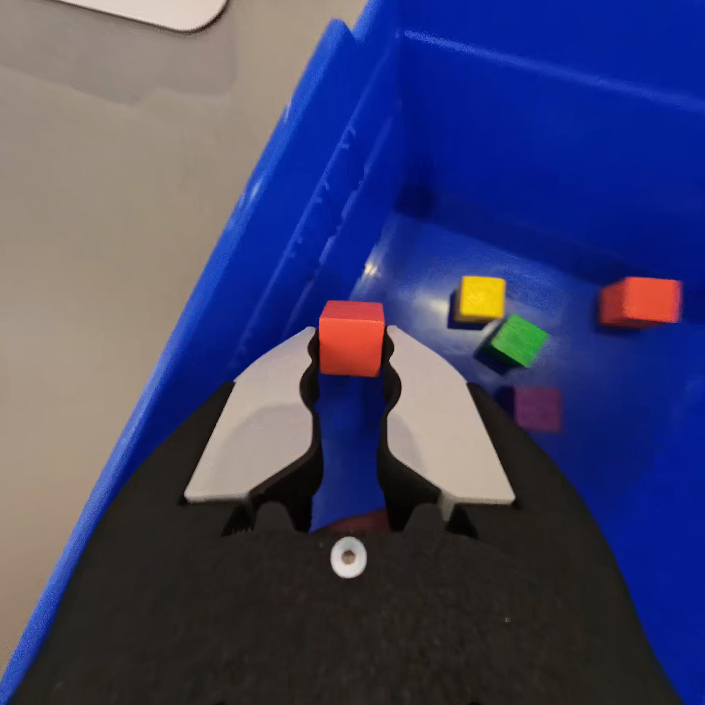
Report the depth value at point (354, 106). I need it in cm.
11cm
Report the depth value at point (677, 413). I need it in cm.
15cm
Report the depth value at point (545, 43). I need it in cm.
10cm
